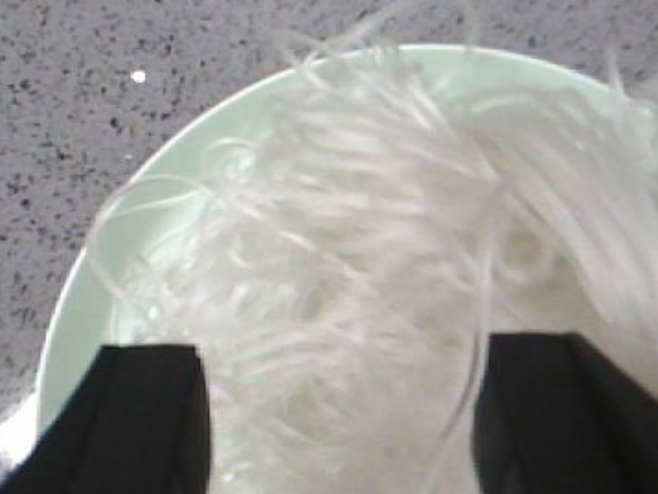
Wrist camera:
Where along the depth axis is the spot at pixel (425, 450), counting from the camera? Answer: around 19.1 cm
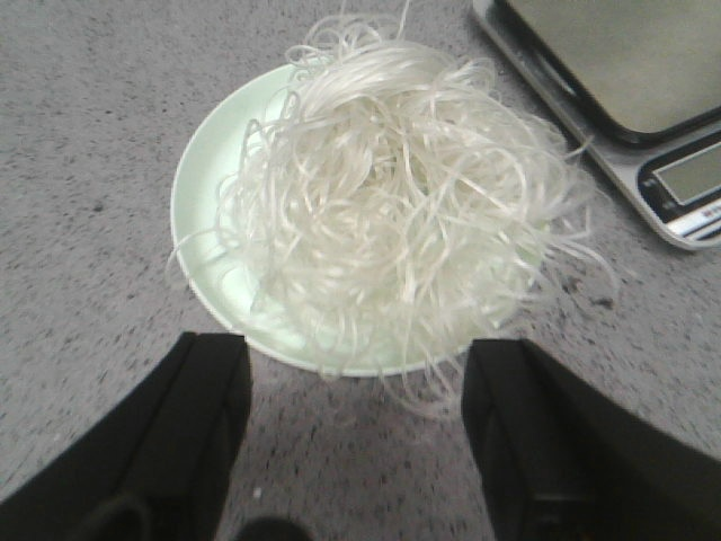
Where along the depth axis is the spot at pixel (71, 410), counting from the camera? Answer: around 23.8 cm
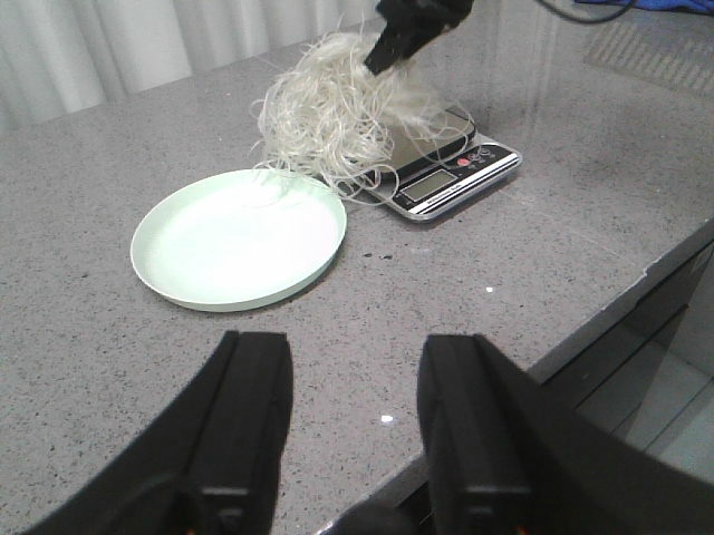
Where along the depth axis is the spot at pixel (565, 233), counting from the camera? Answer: around 47.4 cm
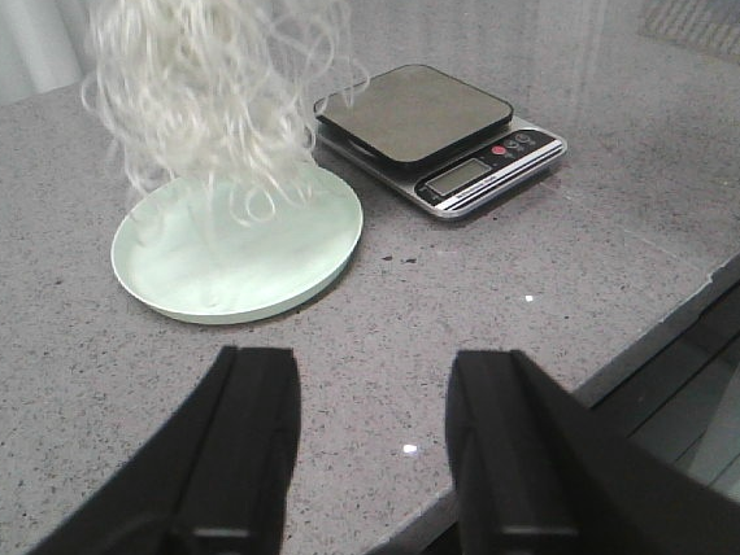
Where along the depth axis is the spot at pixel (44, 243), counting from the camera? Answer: around 50.9 cm
